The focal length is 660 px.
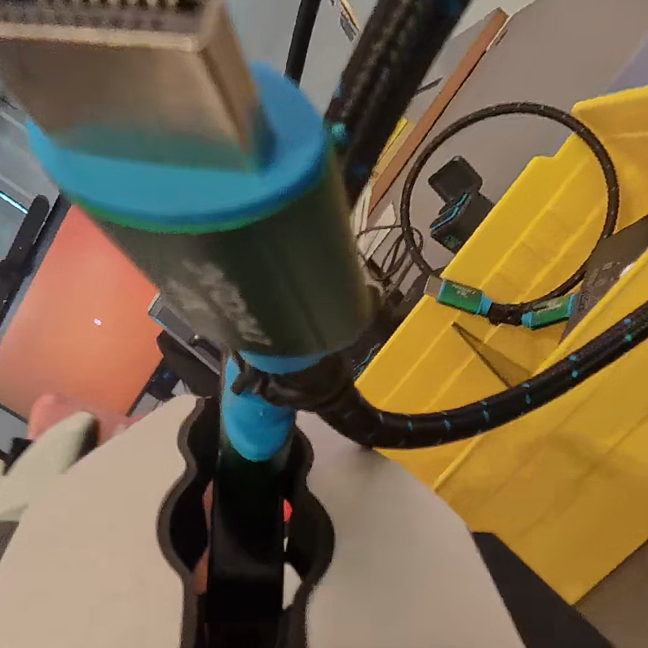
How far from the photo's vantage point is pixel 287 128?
0.055m

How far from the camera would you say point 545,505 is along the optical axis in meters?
0.290

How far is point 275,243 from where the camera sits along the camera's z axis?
57 mm

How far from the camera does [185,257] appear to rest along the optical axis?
2.25 inches

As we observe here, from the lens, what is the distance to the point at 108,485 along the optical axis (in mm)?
94

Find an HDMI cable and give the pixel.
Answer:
(521,392)

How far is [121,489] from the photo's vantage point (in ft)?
0.305
